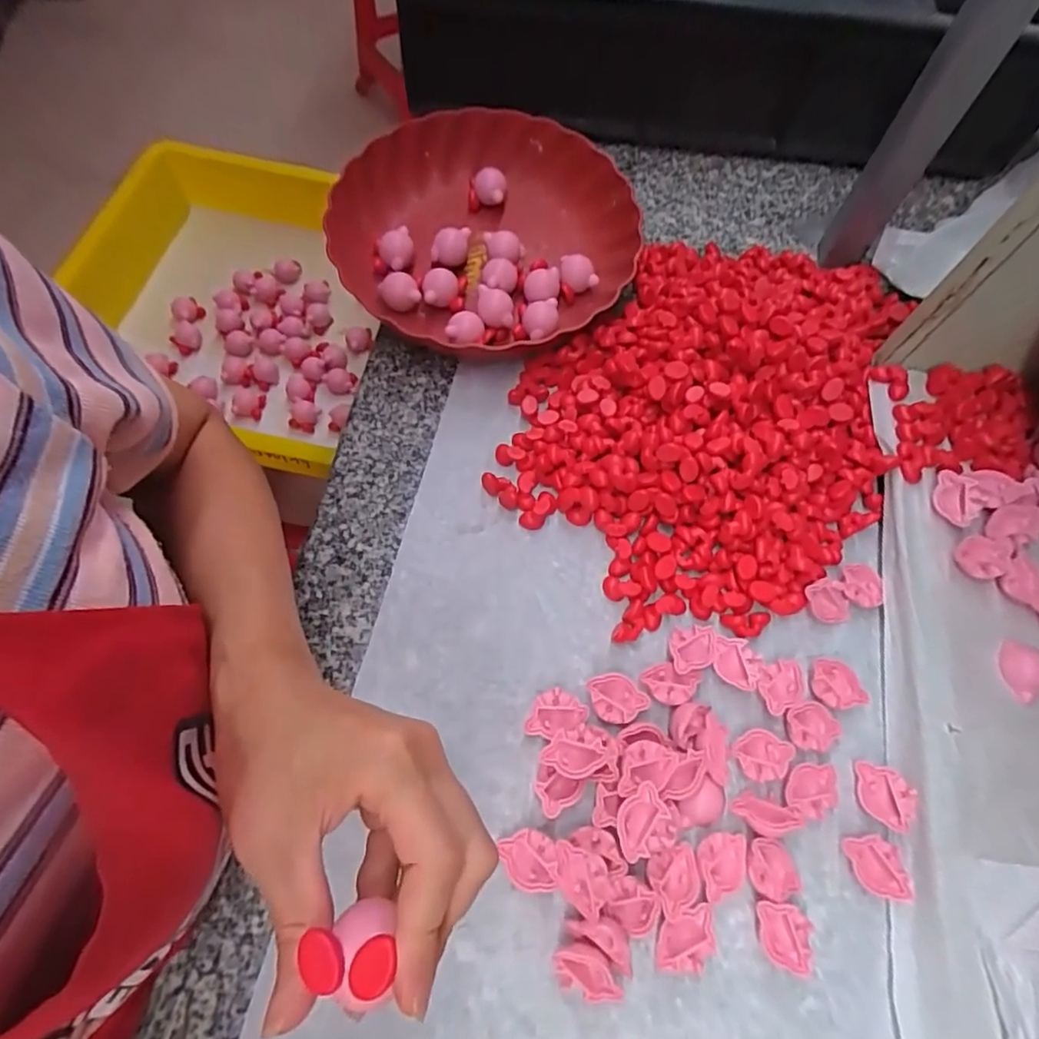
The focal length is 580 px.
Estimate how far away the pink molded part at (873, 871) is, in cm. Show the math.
Opposite edges: (866, 835), (892, 901)
True size ~ 3.9 cm
Apparent size = sqrt((892 - 866)**2 + (901 - 835)**2) = 71 px
Distance = focal length * true size / apparent size = 580 * 3.9 / 71 = 31.9 cm
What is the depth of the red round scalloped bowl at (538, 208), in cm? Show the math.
Opposite edges: (324, 234), (641, 234)
True size ~ 26.3 cm
Apparent size = 641 - 324 = 317 px
Distance = focal length * true size / apparent size = 580 * 26.3 / 317 = 48.1 cm
